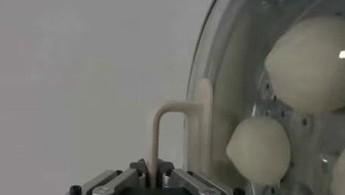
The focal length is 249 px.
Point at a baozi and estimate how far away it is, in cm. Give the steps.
Pixel: (317, 61)
Endpoints: (303, 20), (337, 109)
Span in pixels = √((337 - 303)² + (109 - 20)²) = 95 px
Real span ≈ 7.3 cm
Depth = focal length × real span / span in pixels = 249 × 7.3 / 95 = 19.1 cm
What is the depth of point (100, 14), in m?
0.523
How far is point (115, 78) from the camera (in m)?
0.532
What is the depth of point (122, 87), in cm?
53.3
